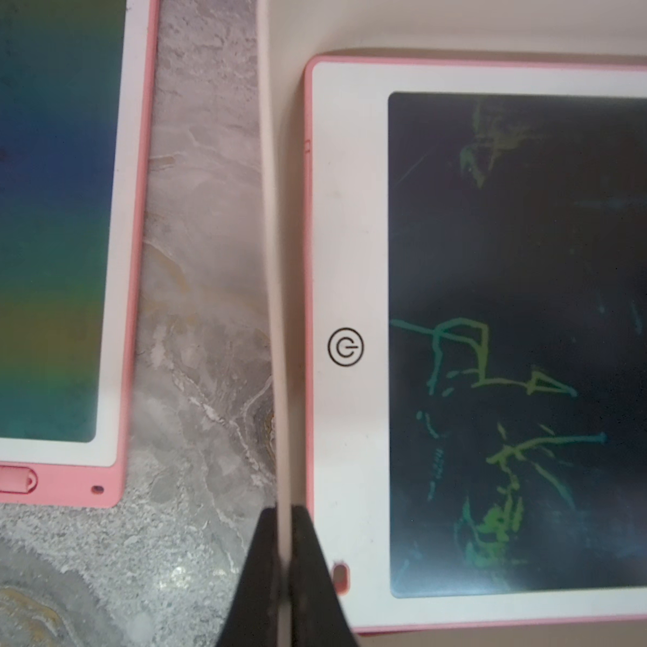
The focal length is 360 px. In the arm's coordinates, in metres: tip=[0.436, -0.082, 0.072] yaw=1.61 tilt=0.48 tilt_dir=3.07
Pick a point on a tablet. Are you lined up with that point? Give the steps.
Tablet: at (557, 221)
Going straight down, the gripper lands at: (277, 448)
Offset right in the image ≈ 0.101 m
Offset up in the image ≈ 0.083 m
Image right, in the arm's axes = (cos(yaw), sin(yaw)) = (cos(1.61), sin(1.61)) = (-0.039, 0.999)
Image up, in the arm's axes = (-sin(yaw), cos(yaw)) = (-0.999, -0.039)
Move = offset right * image right + offset up * image up = 0.101 * (-0.039, 0.999) + 0.083 * (-0.999, -0.039) = (-0.087, 0.098) m
New position = tip + move = (0.436, -0.082) + (-0.087, 0.098) = (0.349, 0.016) m
Distance to move = sqrt((-0.087)^2 + 0.098^2) = 0.131 m
Lined up (within 0.02 m)? 0.131 >= 0.02, so no
